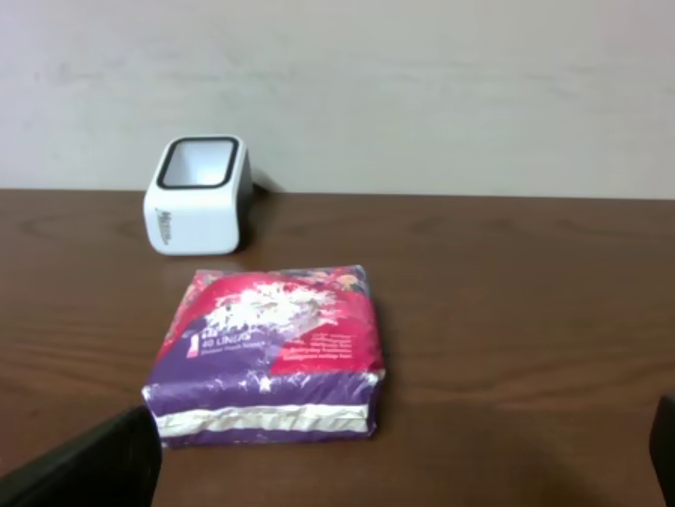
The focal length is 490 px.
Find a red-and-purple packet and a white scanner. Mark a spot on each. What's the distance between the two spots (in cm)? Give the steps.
Red-and-purple packet: at (269, 354), depth: about 26.9 cm
White scanner: at (197, 191), depth: about 45.9 cm
Gap across the image: about 16.8 cm
Depth gap = 45.9 - 26.9 = 19.0 cm
Straight-line distance = sqrt(gap across the image^2 + depth gap^2) = sqrt(16.8^2 + 19.0^2) = 25.4 cm
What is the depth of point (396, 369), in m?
0.34
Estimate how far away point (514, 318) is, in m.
0.39
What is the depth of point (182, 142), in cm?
51.3
